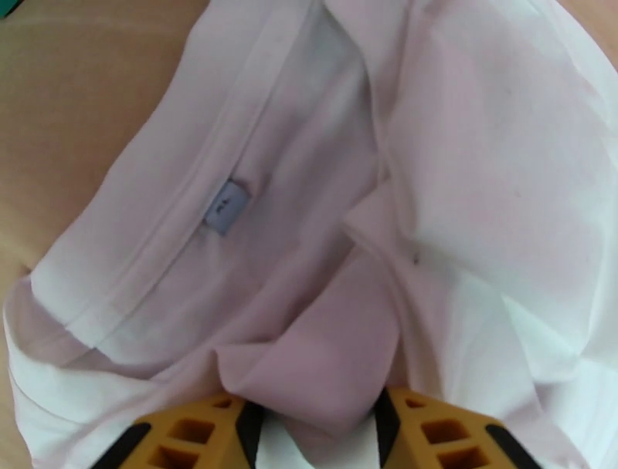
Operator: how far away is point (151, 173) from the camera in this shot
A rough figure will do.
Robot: Roughly 8 cm.
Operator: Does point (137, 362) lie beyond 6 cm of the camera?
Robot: Yes
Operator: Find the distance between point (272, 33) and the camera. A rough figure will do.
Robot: I'd say 9 cm.
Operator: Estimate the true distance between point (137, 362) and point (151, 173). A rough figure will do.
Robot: Estimated: 6 cm.
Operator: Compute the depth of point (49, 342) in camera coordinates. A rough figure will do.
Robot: 8 cm or so.
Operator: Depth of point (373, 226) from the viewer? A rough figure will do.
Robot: Looks like 9 cm.
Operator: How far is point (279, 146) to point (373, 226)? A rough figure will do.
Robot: It's about 3 cm.
